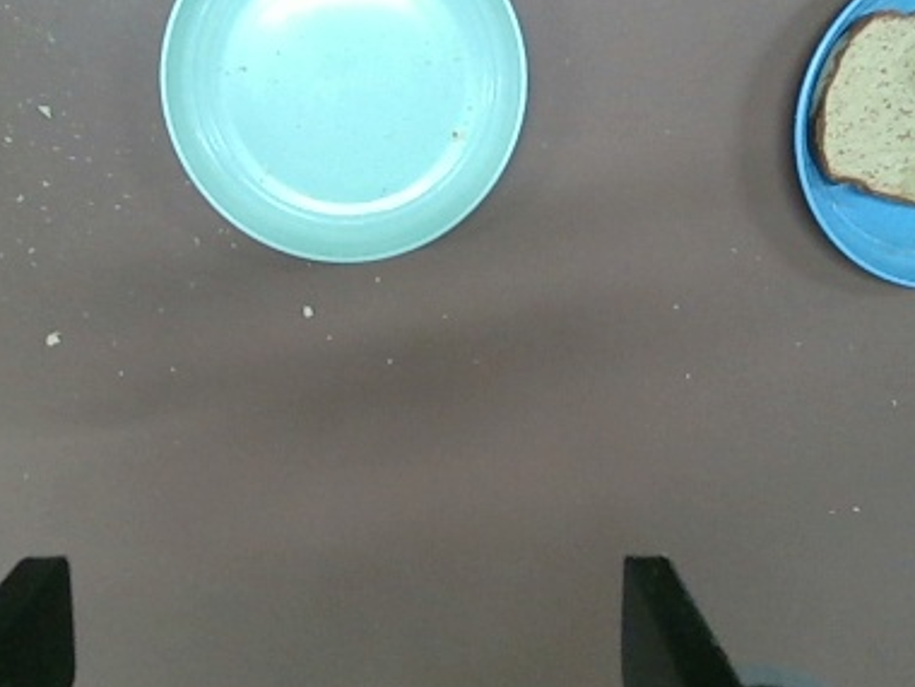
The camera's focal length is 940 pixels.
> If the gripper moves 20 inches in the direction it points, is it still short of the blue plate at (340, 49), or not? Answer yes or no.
No.
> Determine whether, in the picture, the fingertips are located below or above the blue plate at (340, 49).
Below.
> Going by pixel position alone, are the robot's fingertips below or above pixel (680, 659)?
Above.
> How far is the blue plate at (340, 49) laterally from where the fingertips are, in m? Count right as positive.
-0.029
